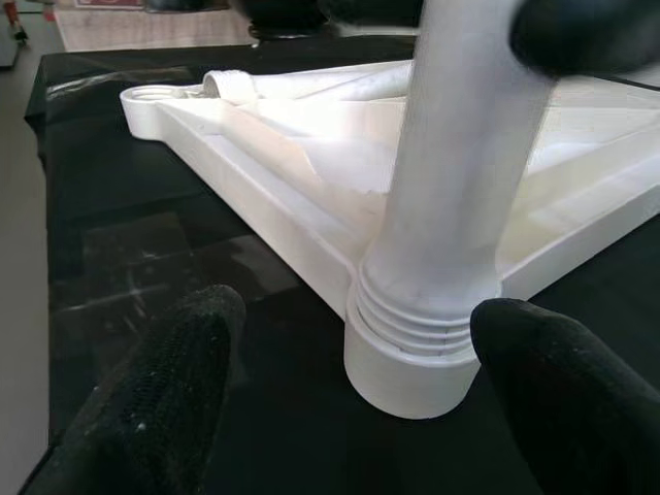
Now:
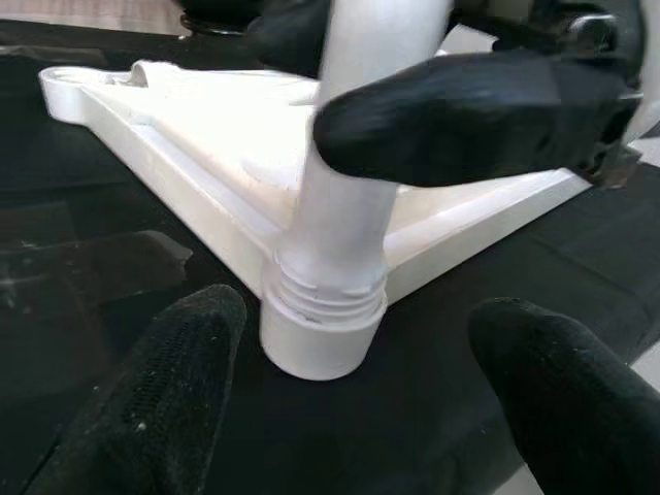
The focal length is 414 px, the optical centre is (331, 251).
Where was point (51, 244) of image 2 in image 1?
[167, 254]
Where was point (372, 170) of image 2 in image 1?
moved
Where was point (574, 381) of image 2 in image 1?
on the gripper
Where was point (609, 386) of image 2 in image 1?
on the gripper
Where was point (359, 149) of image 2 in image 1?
moved
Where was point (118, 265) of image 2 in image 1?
[230, 271]
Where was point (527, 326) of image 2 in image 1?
on the gripper
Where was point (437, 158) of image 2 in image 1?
moved
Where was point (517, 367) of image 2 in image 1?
on the gripper
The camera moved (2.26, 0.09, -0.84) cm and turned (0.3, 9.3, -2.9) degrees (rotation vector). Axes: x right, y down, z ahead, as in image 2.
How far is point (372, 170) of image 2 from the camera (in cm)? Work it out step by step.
Match in image 1: it moved, so can't triangulate
Estimated depth ≈ 7.2 cm
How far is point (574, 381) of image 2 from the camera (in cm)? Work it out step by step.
Match in image 1: it moves with the camera, so can't triangulate
Estimated depth ≈ 6.7 cm
